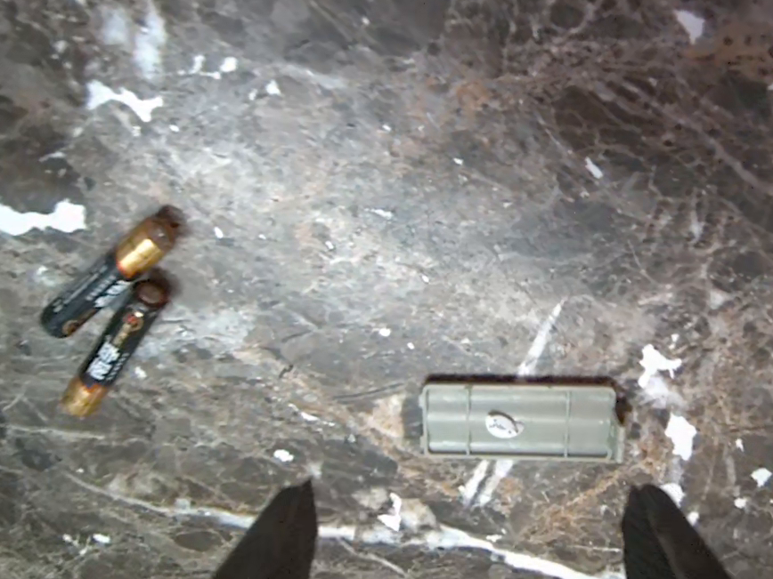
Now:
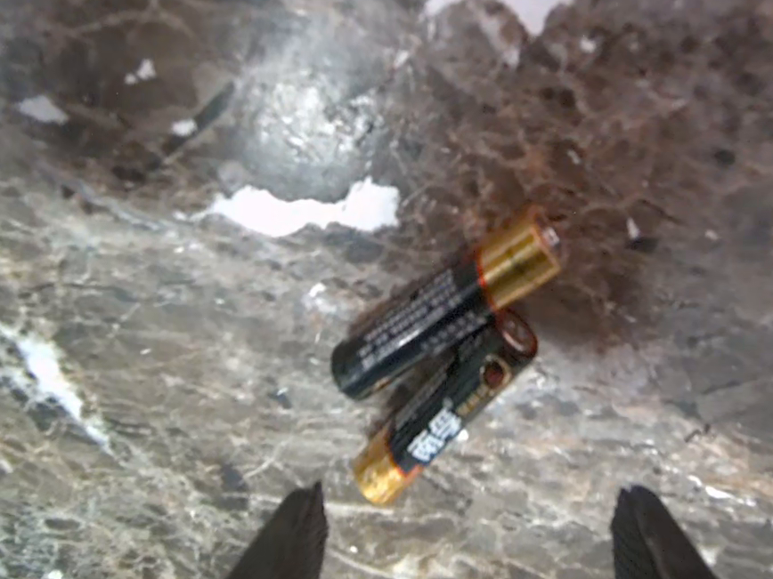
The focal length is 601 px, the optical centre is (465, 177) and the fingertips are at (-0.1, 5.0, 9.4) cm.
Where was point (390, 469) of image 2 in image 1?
[81, 389]
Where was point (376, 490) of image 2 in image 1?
[74, 405]
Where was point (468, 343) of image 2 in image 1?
[121, 299]
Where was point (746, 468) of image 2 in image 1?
[322, 396]
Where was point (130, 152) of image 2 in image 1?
out of view
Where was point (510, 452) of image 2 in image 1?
[174, 387]
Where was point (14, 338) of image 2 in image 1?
out of view
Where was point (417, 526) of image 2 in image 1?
[121, 449]
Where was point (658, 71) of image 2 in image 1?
[213, 143]
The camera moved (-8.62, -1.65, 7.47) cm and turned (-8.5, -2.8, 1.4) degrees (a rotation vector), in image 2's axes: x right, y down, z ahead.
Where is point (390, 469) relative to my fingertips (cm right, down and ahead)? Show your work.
Match in image 1: (81, 389)
Lens distortion: small
Corrected for the turn = (81, 389) rotated by (8.5, 2.8, -1.4) degrees = (139, 297)
Parallax in x = 139 − 390 = -251 px
Pixels from centre = 139 − 465 = -326 px
Depth = (focal length × move right − pixels from centre × move ahead) / parallax = (601 × (-8.62) − (-326) × 7.47) / (-251) = (-5180.62 − (-2435.22)) / (-251) = -2745.4 / (-251) = 10.9 cm
Right of the camera ≈ -1.4 cm
Down from the camera ≈ 5.0 cm
From the fingertips = (right, down, depth) − fingertips = (-1.4, 5.0, 10.9) − (-0.1, 5.0, 9.4) = (-1.3, 0.0, 1.5) cm
If I closed now, would that point be between the fingertips? maybe
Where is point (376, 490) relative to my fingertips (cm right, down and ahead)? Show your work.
Match in image 1: (74, 405)
Lens distortion: small
Corrected for the turn = (74, 405) rotated by (8.5, 2.8, -1.4) degrees = (134, 311)
Parallax in x = 134 − 376 = -242 px
Pixels from centre = 134 − 465 = -331 px
Depth = (focal length × move right − pixels from centre × move ahead) / parallax = (601 × (-8.62) − (-331) × 7.47) / (-242) = (-5180.62 − (-2472.57)) / (-242) = -2708.05 / (-242) = 11.2 cm
Right of the camera ≈ -1.7 cm
Down from the camera ≈ 5.5 cm
From the fingertips = (right, down, depth) − fingertips = (-1.7, 5.5, 11.2) − (-0.1, 5.0, 9.4) = (-1.6, 0.5, 1.8) cm
If I closed now, would that point be between the fingertips? maybe
